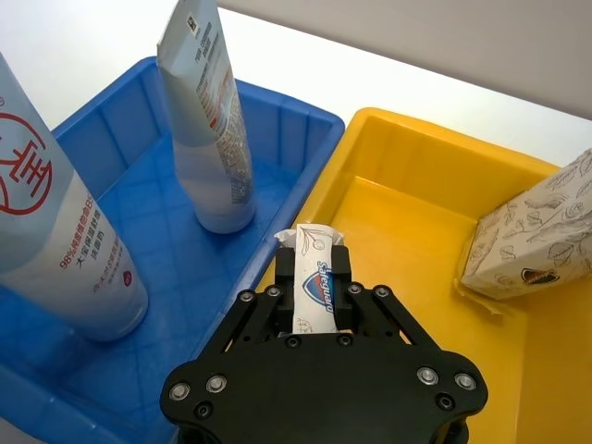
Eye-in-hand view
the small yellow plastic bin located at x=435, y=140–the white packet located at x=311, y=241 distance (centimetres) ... 14.3
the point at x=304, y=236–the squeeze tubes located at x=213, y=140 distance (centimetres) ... 6.8
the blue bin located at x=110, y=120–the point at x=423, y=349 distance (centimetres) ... 25.9
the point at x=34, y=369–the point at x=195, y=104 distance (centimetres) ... 18.7
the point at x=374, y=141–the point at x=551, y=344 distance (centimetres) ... 17.7
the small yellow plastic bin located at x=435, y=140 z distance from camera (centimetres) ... 25.9
